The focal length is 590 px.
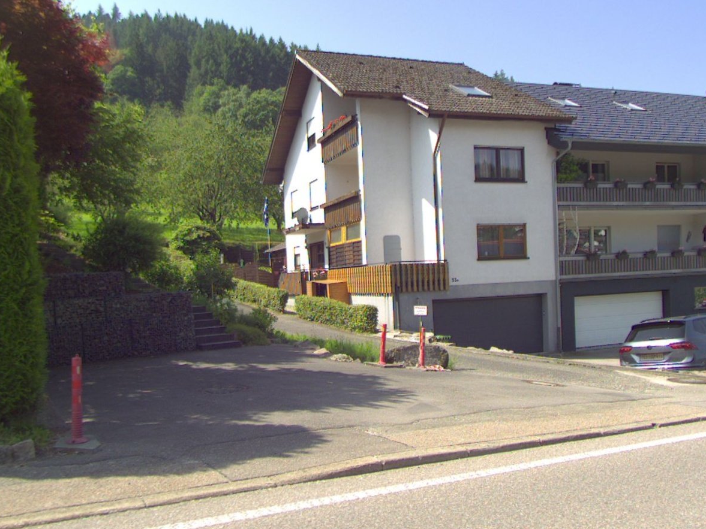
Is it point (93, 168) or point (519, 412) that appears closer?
point (519, 412)

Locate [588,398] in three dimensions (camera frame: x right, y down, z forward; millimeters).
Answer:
(3258, 1807, 8366)

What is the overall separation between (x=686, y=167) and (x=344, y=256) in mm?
16635

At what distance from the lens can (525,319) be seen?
2324 centimetres

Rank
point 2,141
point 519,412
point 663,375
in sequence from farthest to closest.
point 663,375 > point 519,412 > point 2,141

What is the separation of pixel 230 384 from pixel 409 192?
1588cm

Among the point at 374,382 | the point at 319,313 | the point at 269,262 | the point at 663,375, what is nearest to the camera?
the point at 374,382

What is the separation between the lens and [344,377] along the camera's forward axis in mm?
9264

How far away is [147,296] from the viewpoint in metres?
12.6

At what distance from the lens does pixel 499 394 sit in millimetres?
8238

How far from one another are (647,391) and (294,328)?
10.6 metres

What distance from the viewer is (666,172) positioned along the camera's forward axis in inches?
1142

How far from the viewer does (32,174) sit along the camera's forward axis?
5751 millimetres

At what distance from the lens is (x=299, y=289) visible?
26022 millimetres

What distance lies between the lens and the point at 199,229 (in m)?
38.0

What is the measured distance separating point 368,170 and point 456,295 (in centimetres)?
562

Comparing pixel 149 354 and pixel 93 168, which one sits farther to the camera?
pixel 93 168

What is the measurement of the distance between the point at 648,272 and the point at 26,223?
25.0 metres

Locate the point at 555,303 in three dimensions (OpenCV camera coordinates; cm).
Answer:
(778, 148, 2329)

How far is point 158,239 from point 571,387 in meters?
9.49

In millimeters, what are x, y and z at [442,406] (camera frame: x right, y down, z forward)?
(1105, 1689, 7300)

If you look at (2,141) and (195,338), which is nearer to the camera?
(2,141)

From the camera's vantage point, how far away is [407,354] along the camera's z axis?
1201 cm
